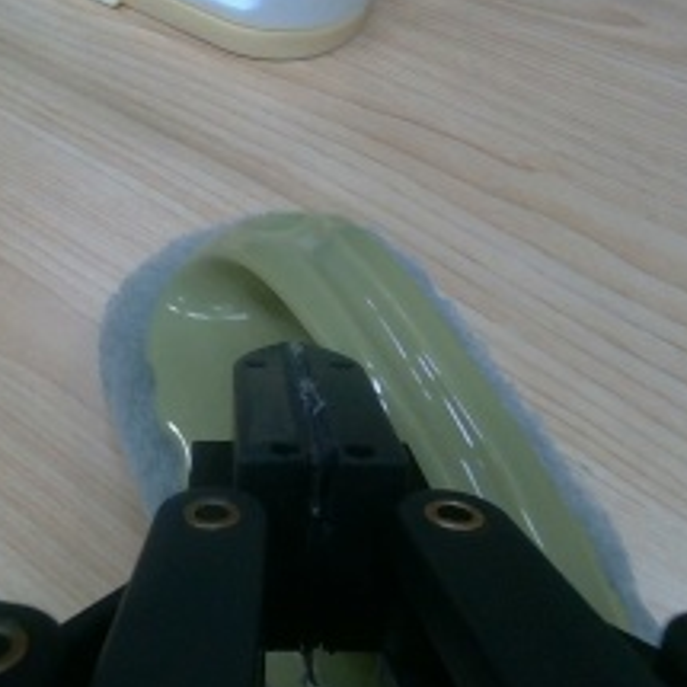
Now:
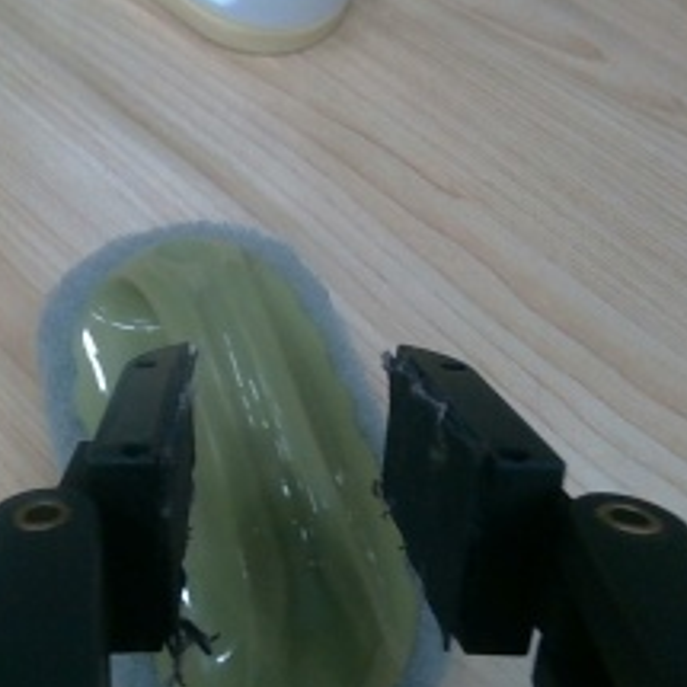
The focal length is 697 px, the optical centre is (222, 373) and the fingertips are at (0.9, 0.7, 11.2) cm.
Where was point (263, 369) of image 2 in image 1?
[424, 339]
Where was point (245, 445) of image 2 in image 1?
[421, 428]
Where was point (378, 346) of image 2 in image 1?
[490, 333]
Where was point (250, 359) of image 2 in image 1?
[405, 326]
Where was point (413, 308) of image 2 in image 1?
[516, 287]
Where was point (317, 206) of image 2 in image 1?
[384, 196]
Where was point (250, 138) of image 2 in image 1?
[297, 140]
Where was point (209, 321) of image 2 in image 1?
[337, 283]
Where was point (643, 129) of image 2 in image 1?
out of view
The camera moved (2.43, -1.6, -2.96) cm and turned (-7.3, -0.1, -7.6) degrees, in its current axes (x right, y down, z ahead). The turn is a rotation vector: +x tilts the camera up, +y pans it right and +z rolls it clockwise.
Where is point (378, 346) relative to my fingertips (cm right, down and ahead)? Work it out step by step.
Same point in image 1: (490, 333)
Lens distortion: small
Corrected for the turn = (490, 333) rotated by (7.3, 0.1, 7.6) degrees = (504, 280)
Parallax in x = 504 - 378 = 126 px
Pixels from centre = 504 - 222 = 282 px
Depth = (focal length · move right - pixels from centre · move ahead) / parallax = (697 · 2.43 - 282 · (-2.96)) / 126 = (1693.71 - (-834.72)) / 126 = 2528.43 / 126 = 20.1 cm
Right of the camera = (x - centre x) · depth / focal length = (378 - 222) · 20.1 / 697 = 4.5 cm
Down from the camera = (y - centre y) · depth / focal length = (346 - 373) · 20.1 / 697 = -0.8 cm
Offset = (right, down, depth) - fingertips = (4.5, -0.8, 20.1) - (0.9, 0.7, 11.2) = (3.6, -1.5, 8.9) cm
Between the fingers? no
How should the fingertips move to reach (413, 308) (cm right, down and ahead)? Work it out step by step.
Same point in image 1: (516, 287)
Lens distortion: small
Corrected for the turn = (516, 287) rotated by (7.3, 0.1, 7.6) degrees = (538, 236)
Parallax in x = 538 - 413 = 125 px
Pixels from centre = 538 - 222 = 316 px
Depth = (focal length · move right - pixels from centre · move ahead) / parallax = (697 · 2.43 - 316 · (-2.96)) / 125 = (1693.71 - (-935.36)) / 125 = 2629.07 / 125 = 21.0 cm
Right of the camera = (x - centre x) · depth / focal length = (413 - 222) · 21.0 / 697 = 5.8 cm
Down from the camera = (y - centre y) · depth / focal length = (308 - 373) · 21.0 / 697 = -2.0 cm
Offset = (right, down, depth) - fingertips = (5.8, -2.0, 21.0) - (0.9, 0.7, 11.2) = (4.9, -2.7, 9.8) cm
Between the fingers? no
